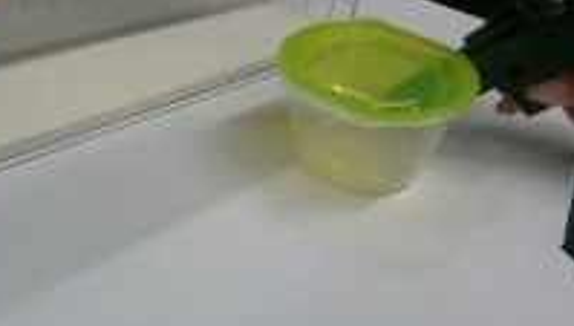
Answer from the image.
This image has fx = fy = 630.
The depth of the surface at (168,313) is 25.3 cm.
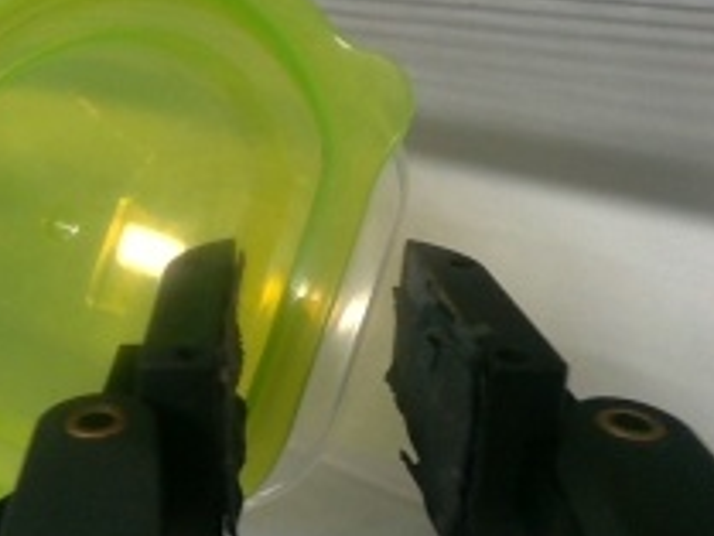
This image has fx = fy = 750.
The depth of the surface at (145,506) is 5.6 cm.
